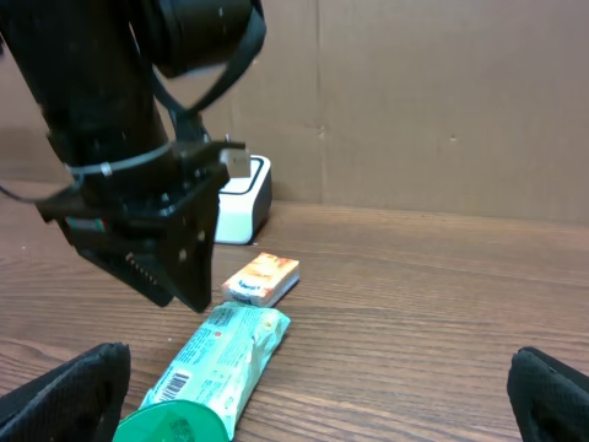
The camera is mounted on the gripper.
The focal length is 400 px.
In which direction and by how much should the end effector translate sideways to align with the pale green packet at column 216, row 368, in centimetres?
8.2 centimeters to the left
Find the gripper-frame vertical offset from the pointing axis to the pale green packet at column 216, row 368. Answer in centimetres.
16.3 centimeters down
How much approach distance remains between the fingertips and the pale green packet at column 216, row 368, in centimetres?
Approximately 16.0 centimeters
